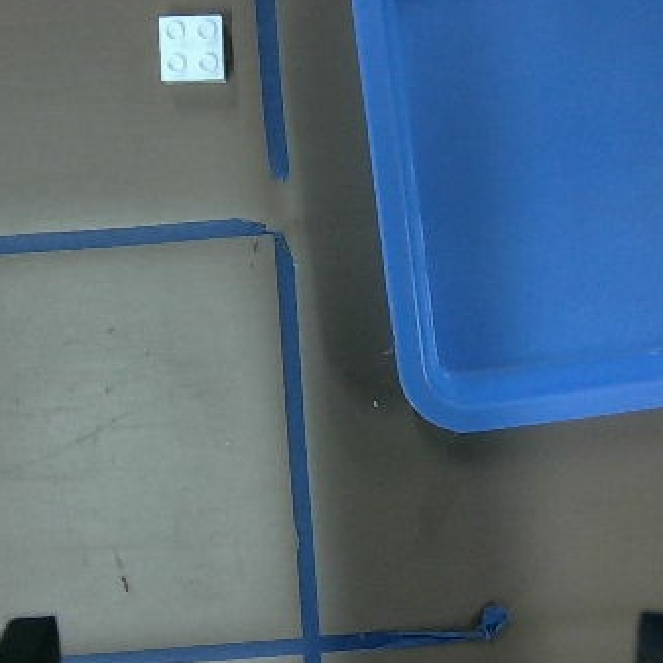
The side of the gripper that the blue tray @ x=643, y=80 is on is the right.
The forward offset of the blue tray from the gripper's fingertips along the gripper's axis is 0.355 meters.
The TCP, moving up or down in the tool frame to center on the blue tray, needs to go 0.127 meters up.
